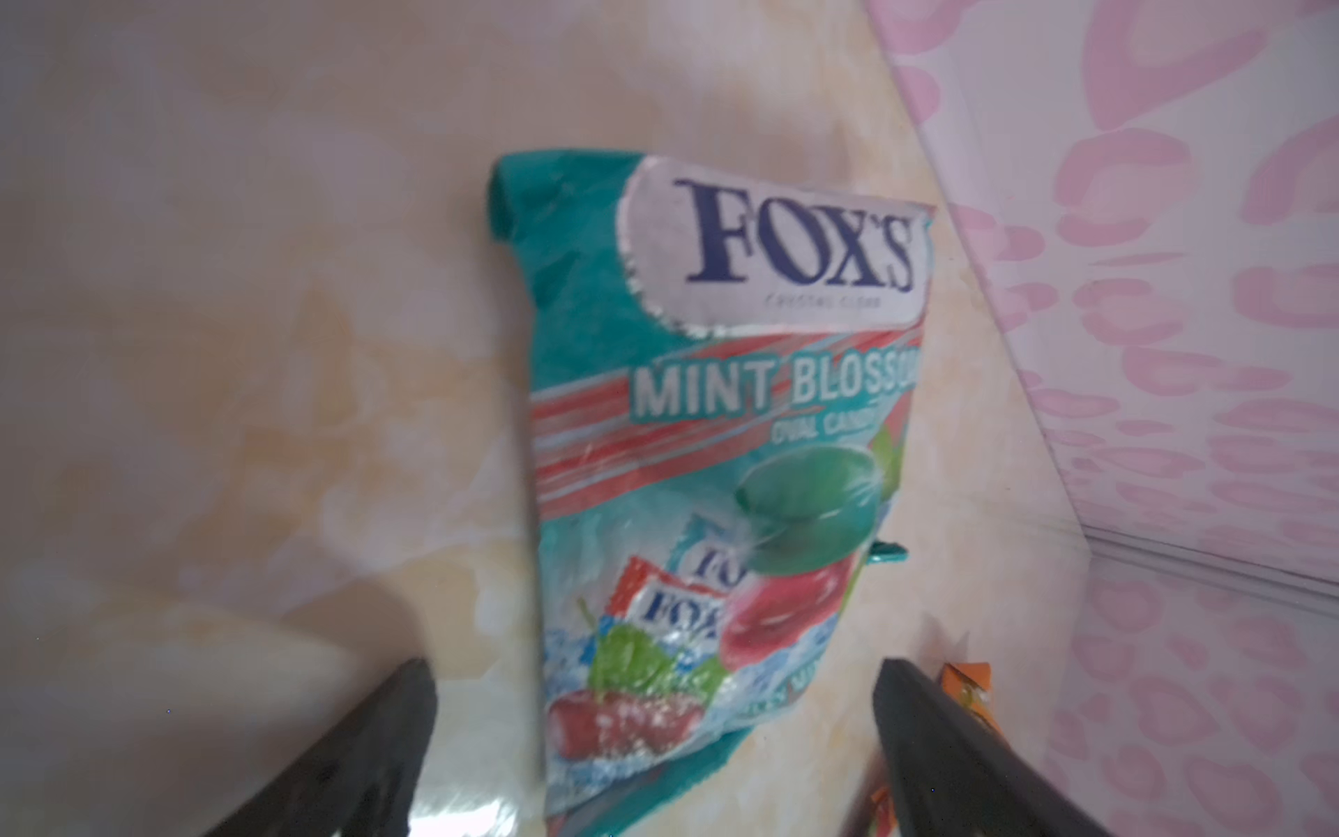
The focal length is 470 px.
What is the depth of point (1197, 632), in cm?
59.3
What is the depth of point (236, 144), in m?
0.071
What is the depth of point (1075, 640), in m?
0.665
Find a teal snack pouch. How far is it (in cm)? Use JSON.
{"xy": [727, 294], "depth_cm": 9.9}
